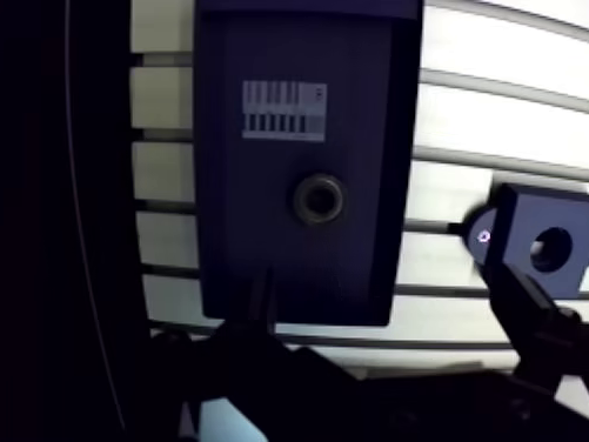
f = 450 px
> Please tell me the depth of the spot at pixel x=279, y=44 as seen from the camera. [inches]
approximately 9.9in
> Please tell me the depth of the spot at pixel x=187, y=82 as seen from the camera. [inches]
approximately 10.6in
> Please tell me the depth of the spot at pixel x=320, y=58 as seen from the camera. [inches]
approximately 10.0in
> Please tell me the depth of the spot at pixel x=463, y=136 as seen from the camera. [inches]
approximately 10.7in
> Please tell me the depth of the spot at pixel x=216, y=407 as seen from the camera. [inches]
approximately 13.8in
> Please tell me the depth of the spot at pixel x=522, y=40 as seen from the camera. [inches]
approximately 9.6in
